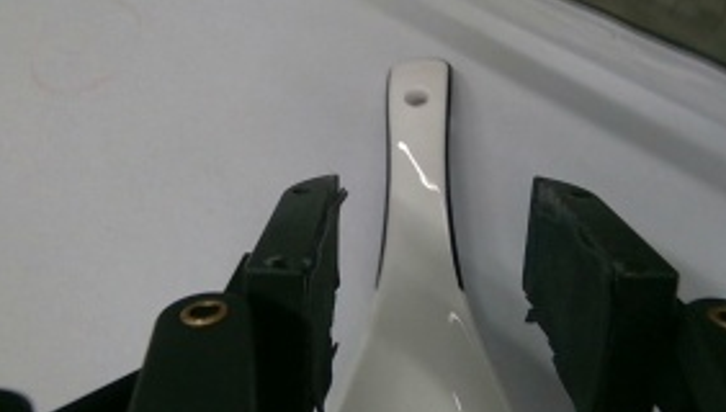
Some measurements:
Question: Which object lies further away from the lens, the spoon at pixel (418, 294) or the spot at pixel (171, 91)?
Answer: the spot at pixel (171, 91)

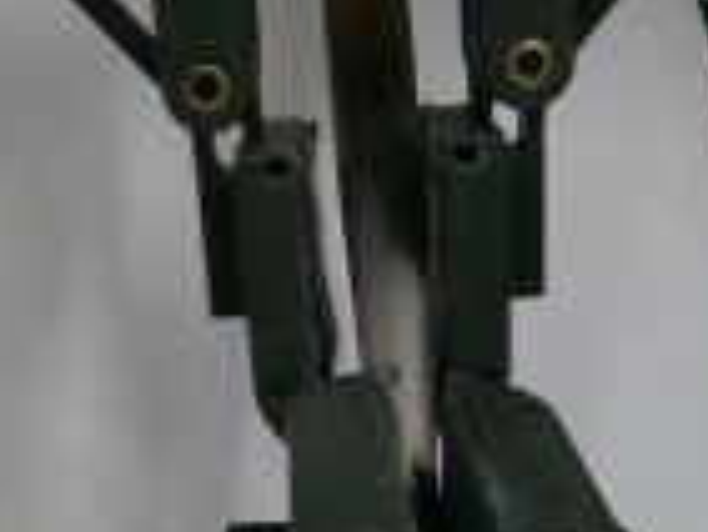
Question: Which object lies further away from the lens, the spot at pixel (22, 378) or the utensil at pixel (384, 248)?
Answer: the spot at pixel (22, 378)

